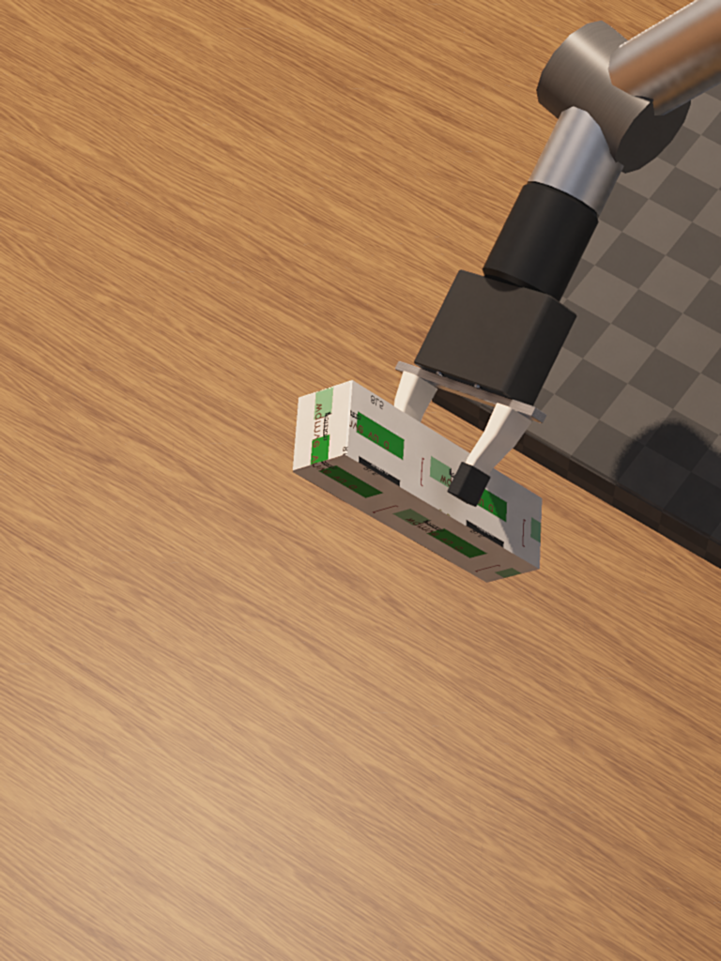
**Question:** For point [543, 944] and the box @ [414, 482], whose distance to the camera is larger?
**Answer:** point [543, 944]

**Question:** i need the depth for point [522, 32]
I need it in m.
**Answer:** 2.93

**Question:** Depth to point [517, 276], please. I need it in m.
**Answer:** 1.50

**Question:** Report the point-to-point distance between the box @ [414, 482] and point [420, 289]. I need it in m.
**Answer:** 1.27

**Question:** depth from camera for point [660, 243]
I need it in m.
**Answer:** 1.77

**Question:** Could you work out the distance between point [403, 506] and point [522, 32] (m)?
**Answer:** 1.54

**Question:** Checking: how far is point [330, 331] from my camera right now (m)?
**Answer:** 2.70

